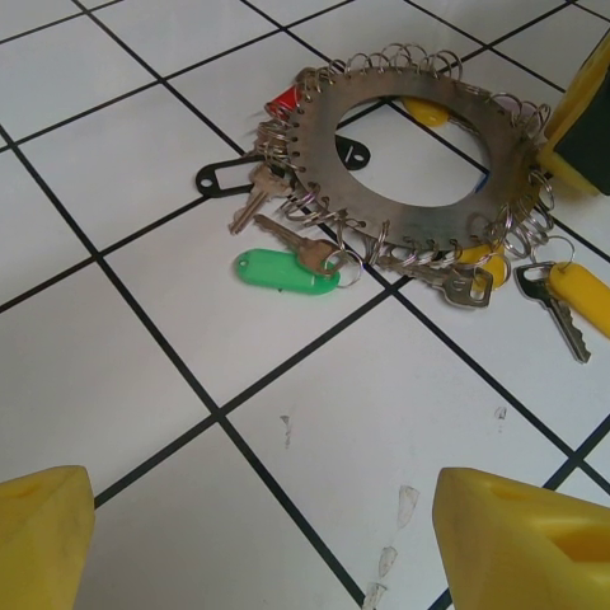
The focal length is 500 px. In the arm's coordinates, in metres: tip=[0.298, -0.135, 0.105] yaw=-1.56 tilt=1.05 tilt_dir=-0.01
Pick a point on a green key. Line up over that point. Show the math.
Green key: pixel (261, 267)
Going straight down, the gripper lands at: (256, 561)
Gap right in the picture: about 0.002 m
Gap up in the picture: about 0.124 m
Picture right, in the arm's axes = (cos(yaw), sin(yaw)) = (cos(-1.56), sin(-1.56)) = (0.011, -1.000)
Picture up, in the arm's axes = (-sin(yaw), cos(yaw)) = (1.000, 0.011)
Move = gap right * picture right + gap up * picture up = 0.002 * (0.011, -1.000) + 0.124 * (1.000, 0.011) = (0.124, -0.001) m
New position = tip + move = (0.298, -0.135) + (0.124, -0.001) = (0.422, -0.136) m
Distance to move = sqrt(0.124^2 + (-0.001)^2) = 0.124 m
Already lined up (within 0.02 m)? 0.124 >= 0.02, so no
